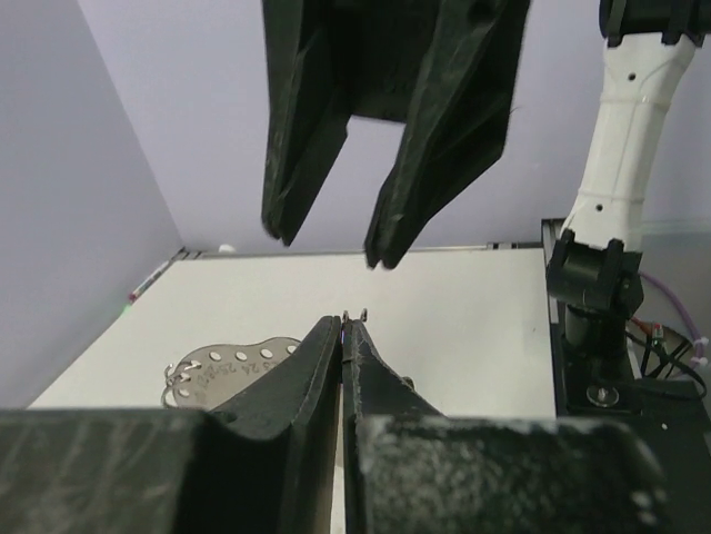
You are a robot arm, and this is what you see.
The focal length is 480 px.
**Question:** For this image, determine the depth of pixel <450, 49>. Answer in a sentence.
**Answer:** It's about 143 millimeters away.

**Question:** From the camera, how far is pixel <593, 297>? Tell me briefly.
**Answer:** 464 millimeters, roughly.

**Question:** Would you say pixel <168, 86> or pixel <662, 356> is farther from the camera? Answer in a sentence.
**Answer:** Pixel <168, 86> is further.

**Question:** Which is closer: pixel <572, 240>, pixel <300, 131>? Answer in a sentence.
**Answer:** The nearer one is pixel <300, 131>.

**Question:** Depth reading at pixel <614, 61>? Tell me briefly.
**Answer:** Close to 435 millimeters.

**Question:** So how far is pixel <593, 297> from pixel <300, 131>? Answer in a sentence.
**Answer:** My estimate is 396 millimeters.

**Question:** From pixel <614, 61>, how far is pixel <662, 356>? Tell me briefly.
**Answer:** Best guess: 318 millimeters.

